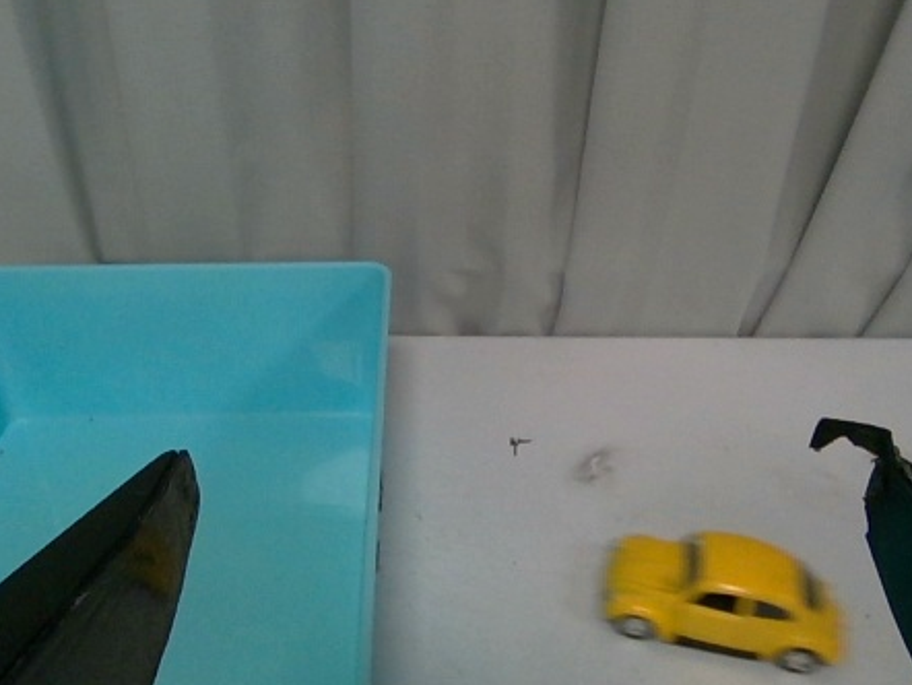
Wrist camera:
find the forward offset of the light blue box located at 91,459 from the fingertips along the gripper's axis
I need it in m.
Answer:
Approx. 0.277 metres.
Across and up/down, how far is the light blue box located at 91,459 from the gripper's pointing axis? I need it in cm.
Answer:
Shift 20.7 centimetres left and 25.0 centimetres down.
